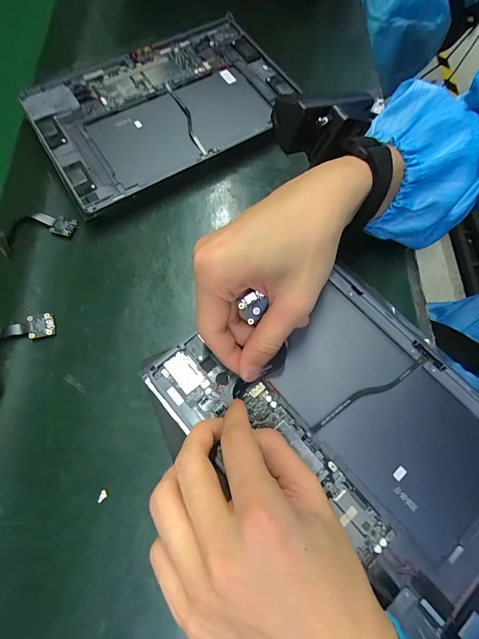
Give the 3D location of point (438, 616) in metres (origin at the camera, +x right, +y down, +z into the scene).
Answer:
(0.115, 0.171, 0.184)

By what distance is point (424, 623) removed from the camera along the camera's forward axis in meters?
0.183

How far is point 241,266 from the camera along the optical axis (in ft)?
0.584

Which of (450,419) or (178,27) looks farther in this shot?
(178,27)

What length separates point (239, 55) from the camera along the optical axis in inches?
14.34

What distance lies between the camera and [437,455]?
0.217 metres

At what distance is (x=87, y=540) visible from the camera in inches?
8.49

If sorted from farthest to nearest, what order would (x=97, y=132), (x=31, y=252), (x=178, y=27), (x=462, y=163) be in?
(x=178, y=27)
(x=97, y=132)
(x=31, y=252)
(x=462, y=163)

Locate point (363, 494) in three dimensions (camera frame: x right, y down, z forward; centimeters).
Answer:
(8.0, 11.3, 20.6)

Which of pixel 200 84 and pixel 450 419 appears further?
pixel 200 84

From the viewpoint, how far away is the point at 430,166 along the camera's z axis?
0.225 metres

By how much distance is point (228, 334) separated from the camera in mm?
213

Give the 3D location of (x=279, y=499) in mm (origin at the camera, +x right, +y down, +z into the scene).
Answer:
(18, 80, 142)

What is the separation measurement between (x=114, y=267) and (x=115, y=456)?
6.16 inches

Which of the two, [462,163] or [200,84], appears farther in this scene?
[200,84]

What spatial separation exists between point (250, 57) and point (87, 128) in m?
0.202

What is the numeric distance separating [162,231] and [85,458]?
7.86 inches

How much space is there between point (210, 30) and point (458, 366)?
470 millimetres

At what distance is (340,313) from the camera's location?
25.4cm

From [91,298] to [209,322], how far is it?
138mm

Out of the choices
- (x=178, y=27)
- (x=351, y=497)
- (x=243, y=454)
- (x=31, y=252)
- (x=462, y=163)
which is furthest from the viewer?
(x=178, y=27)

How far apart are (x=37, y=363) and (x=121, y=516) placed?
5.23 inches

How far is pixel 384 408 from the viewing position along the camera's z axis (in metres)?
0.228
